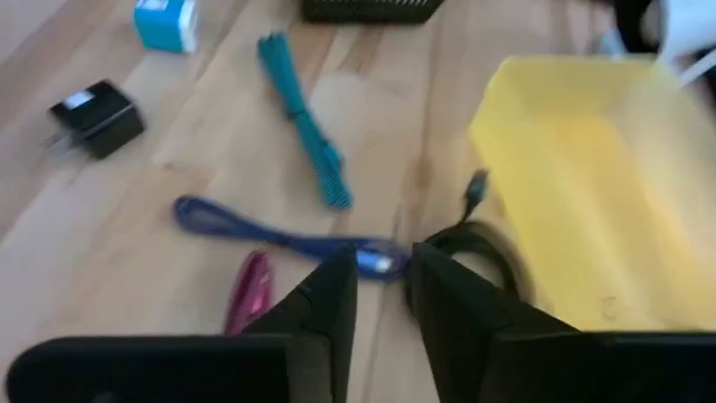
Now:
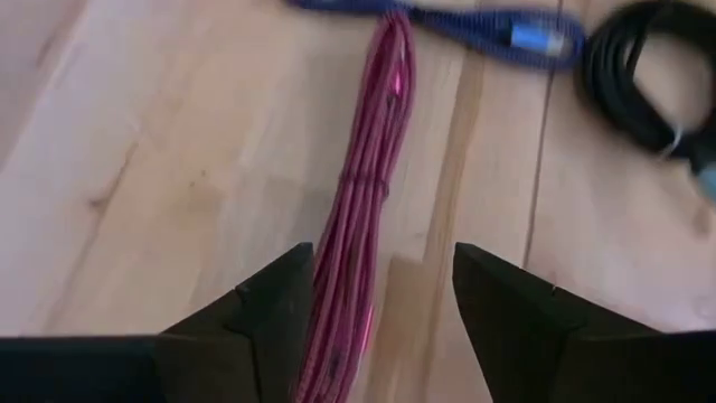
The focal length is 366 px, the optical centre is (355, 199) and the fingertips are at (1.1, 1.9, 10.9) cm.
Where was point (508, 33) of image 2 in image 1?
[352, 256]
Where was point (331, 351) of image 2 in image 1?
out of view
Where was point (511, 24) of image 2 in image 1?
[355, 249]
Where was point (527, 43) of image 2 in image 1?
[367, 262]
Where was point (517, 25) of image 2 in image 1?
[359, 251]
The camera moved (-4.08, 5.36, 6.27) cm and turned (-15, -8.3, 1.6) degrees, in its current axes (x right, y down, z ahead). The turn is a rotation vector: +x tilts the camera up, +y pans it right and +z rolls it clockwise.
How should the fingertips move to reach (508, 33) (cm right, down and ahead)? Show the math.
Same point in image 1: (352, 256)
Lens distortion: small
Corrected for the turn = (352, 256) rotated by (15, 8.3, -1.6) degrees = (406, 159)
Disparity in y = 159 - 33 = 126 px
Pixels from centre = 159 - 199 = -40 px
Depth = (focal length * move down - pixels from centre * move ahead) / disparity = (366 * 5.36 - (-40) * 6.27) / 126 = (1961.76 - (-250.8)) / 126 = 2212.56 / 126 = 17.6 cm
Right of the camera = (x - centre x) * depth / focal length = (508 - 355) * 17.6 / 366 = 7.4 cm
Down from the camera = (y - centre y) * depth / focal length = (33 - 199) * 17.6 / 366 = -8.0 cm
From the fingertips = (right, down, depth) - fingertips = (7.4, -8.0, 17.6) - (1.1, 1.9, 10.9) = (6.3, -9.9, 6.7) cm
Between the fingers? no
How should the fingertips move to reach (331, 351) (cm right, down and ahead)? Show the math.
Same point in image 1: out of view, so can't triangulate
Estimated depth ≈ 13.7 cm
Right of the camera = (x - centre x) * depth / focal length = (331 - 355) * 13.7 / 366 = -0.9 cm
Down from the camera = (y - centre y) * depth / focal length = (351 - 199) * 13.7 / 366 = 5.7 cm
From the fingertips = (right, down, depth) - fingertips = (-0.9, 5.7, 13.7) - (1.1, 1.9, 10.9) = (-2.0, 3.8, 2.8) cm
Between the fingers? no
